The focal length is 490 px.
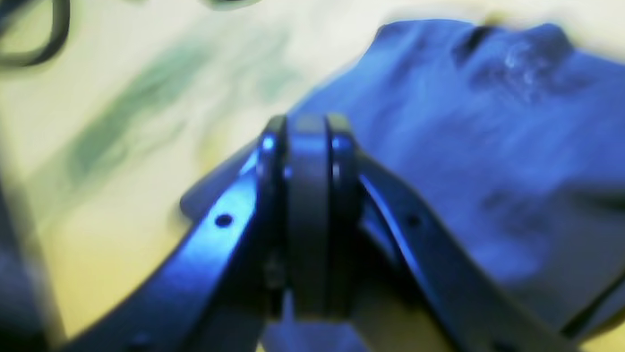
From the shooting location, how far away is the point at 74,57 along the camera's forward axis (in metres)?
0.510

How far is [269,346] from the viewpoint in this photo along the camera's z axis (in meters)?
0.262

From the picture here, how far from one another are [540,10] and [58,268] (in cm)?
37.9

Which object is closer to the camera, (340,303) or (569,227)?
(340,303)

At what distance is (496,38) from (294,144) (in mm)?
268

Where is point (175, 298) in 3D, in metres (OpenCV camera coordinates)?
(-0.018, 0.016, 0.066)

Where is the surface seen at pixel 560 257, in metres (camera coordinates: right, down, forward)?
(0.117, 0.038, 0.230)

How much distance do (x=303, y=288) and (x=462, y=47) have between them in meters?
0.271

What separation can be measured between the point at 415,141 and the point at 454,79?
0.053m

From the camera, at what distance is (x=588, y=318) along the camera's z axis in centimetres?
21.7

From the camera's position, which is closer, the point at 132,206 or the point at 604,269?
the point at 604,269

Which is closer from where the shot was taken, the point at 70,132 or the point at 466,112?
the point at 466,112

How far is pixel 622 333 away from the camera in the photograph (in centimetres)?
21.1

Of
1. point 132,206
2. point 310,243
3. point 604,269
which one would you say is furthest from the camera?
point 132,206

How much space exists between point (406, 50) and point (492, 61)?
60 millimetres

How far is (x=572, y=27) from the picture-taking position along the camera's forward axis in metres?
0.304

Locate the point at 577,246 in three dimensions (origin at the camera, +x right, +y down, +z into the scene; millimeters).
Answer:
(124, 33, 230)

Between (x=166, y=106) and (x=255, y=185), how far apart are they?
1.128ft

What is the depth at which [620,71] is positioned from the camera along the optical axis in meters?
0.276

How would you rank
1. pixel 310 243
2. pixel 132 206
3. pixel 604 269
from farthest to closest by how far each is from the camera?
pixel 132 206
pixel 604 269
pixel 310 243

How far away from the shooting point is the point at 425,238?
78 millimetres

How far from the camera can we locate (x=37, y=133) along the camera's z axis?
46.0 cm

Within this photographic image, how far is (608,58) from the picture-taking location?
0.283 m
